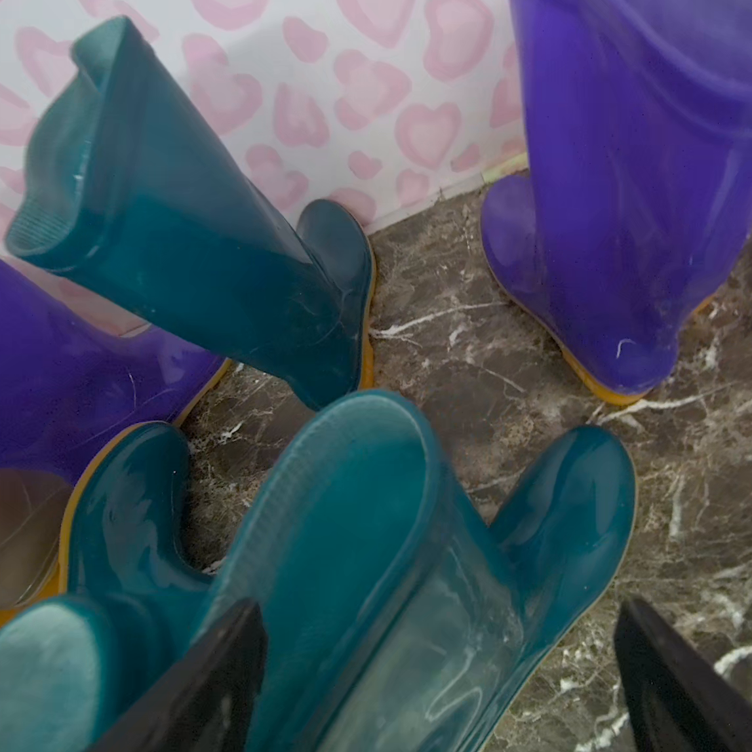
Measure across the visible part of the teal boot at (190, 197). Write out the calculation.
Physical span ~ 27.8 cm
Opposite edges: (39, 120), (372, 291)
Span in pixels = sqrt((372 - 39)**2 + (291 - 120)**2) = 374 px
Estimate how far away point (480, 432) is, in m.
0.385
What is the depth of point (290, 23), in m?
0.376
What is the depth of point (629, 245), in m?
0.220
